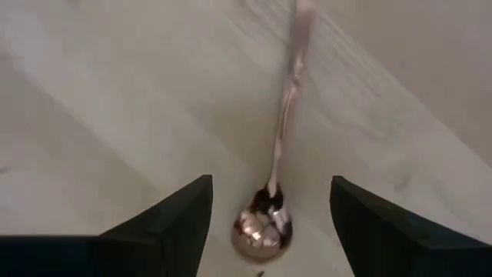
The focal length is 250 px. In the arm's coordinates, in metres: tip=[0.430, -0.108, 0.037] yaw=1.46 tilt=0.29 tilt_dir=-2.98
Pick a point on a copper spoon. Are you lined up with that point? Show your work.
Copper spoon: pixel (268, 208)
Going straight down, the gripper lands at: (269, 165)
Gap right in the image: about 0.000 m
Gap up in the image: about -0.027 m
Image right, in the arm's axes = (cos(yaw), sin(yaw)) = (cos(1.46), sin(1.46)) = (0.111, 0.994)
Image up, in the arm's axes = (-sin(yaw), cos(yaw)) = (-0.994, 0.111)
Move = gap right * image right + gap up * image up = 0.000 * (0.111, 0.994) + (-0.027) * (-0.994, 0.111) = (0.027, -0.003) m
Goal = tip + move = (0.430, -0.108) + (0.027, -0.003) = (0.457, -0.111) m
Length of the move = sqrt(0.027^2 + (-0.003)^2) = 0.027 m
Lined up (within 0.02 m)? 0.027 >= 0.02, so no
